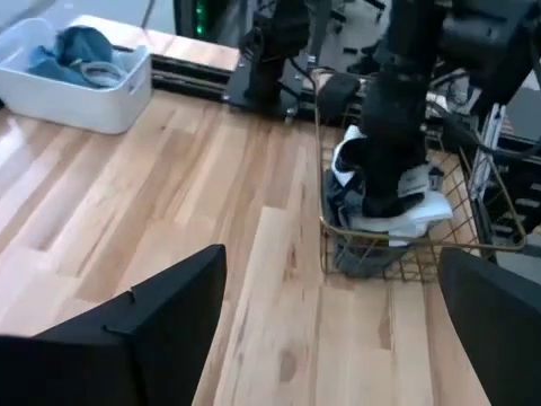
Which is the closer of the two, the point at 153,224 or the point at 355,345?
The point at 355,345
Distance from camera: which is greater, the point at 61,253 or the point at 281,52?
The point at 281,52
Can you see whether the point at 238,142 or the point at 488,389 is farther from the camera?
The point at 238,142
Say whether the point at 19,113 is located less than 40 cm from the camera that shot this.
No
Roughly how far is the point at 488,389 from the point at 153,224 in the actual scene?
Approximately 43.9 cm
